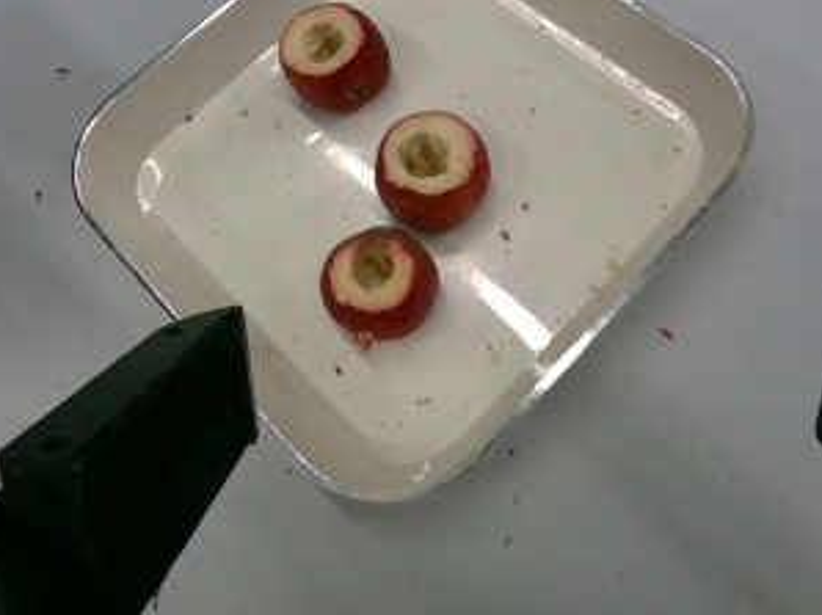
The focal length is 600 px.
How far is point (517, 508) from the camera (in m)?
0.146
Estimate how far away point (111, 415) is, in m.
0.062
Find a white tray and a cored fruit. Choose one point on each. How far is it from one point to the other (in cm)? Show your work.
White tray: at (224, 188), depth ≈ 18.1 cm
Cored fruit: at (332, 48), depth ≈ 18.2 cm
Difference in the image plane ≈ 5.4 cm
Depth difference = 18.2 − 18.1 = 0.1 cm
Distance = √(difference in the image plane² + depth difference²) = √(5.4² + 0.1²) = 5.4 cm
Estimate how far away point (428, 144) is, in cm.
16.1
